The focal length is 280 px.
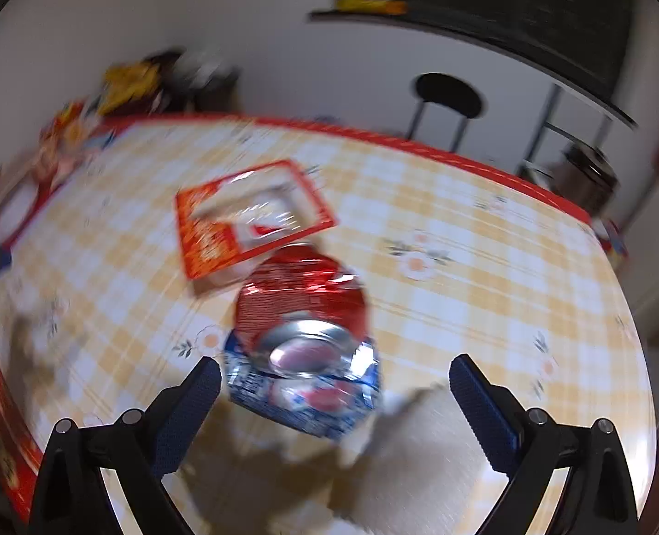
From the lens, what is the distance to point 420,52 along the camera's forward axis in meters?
0.839

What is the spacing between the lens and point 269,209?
325 millimetres

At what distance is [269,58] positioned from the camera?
3.199 ft

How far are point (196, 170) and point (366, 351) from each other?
368 mm

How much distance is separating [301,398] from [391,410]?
7.2 cm

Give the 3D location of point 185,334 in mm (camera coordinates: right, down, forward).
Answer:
(-132, 61, 231)

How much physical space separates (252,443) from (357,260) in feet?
0.635

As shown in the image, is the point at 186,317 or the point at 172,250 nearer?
the point at 186,317

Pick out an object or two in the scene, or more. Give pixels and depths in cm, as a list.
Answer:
- crushed red can [302, 292]: 21.0 cm
- crushed blue can [303, 396]: 18.2 cm

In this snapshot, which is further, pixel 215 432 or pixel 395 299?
pixel 395 299

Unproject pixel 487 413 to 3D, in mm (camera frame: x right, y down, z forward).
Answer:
(51, 47, 72)

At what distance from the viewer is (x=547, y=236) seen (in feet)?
1.021

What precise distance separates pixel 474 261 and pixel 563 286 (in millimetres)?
135

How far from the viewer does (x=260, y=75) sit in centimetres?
104.7

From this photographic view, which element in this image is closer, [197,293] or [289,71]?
[197,293]

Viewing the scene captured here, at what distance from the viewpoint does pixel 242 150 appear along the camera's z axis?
0.416 meters

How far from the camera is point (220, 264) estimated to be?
22.2cm

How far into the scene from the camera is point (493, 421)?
6.7 centimetres
